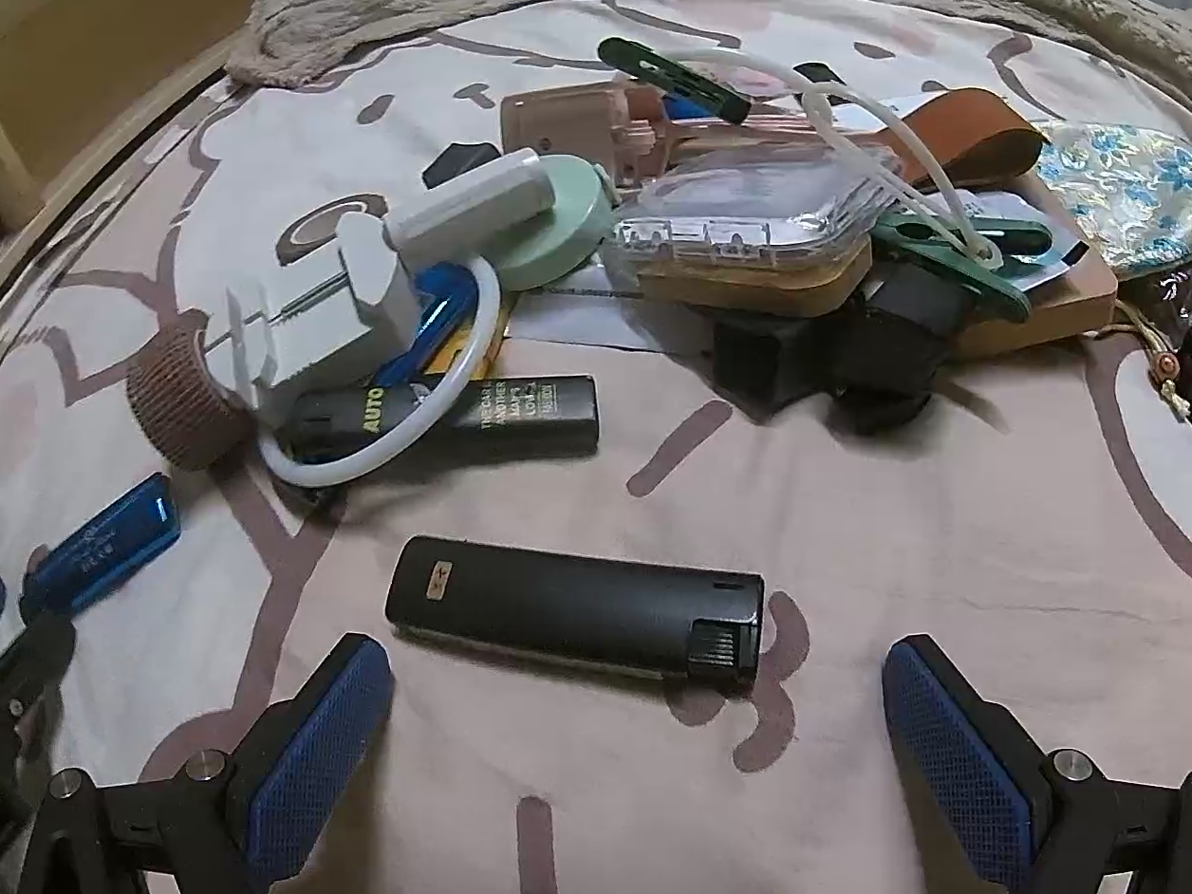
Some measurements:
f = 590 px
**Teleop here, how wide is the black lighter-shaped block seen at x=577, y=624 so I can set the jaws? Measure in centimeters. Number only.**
2.2

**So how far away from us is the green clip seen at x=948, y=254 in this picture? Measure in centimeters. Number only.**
12.4

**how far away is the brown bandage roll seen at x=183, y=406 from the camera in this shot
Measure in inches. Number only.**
4.7

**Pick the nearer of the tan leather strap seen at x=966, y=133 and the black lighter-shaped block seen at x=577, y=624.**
black lighter-shaped block

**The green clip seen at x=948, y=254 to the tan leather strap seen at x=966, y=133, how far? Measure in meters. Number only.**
0.058

